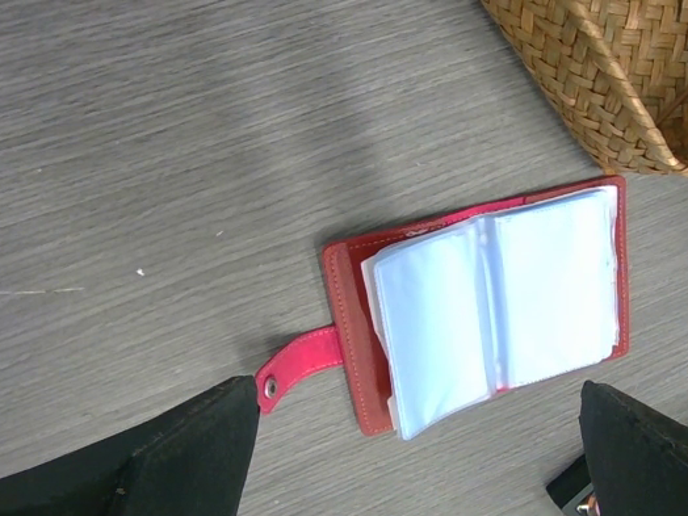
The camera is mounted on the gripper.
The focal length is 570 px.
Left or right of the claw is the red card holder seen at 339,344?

To center on the red card holder seen at 339,344, the arm must translate left.

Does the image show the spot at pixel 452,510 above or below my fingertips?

The spot at pixel 452,510 appears below the fingertips in the image.

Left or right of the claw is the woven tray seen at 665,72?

To center on the woven tray seen at 665,72, the arm must translate right.

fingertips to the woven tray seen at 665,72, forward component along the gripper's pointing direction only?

The approach-axis offset between the TCP and the woven tray seen at 665,72 is 186mm.

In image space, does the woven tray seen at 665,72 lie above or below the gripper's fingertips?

In the frame, the woven tray seen at 665,72 is above the gripper's fingertips.

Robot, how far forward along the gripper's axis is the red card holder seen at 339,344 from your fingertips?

Depth-wise, along the approach, the red card holder seen at 339,344 lies in front of the fingers by 86mm.

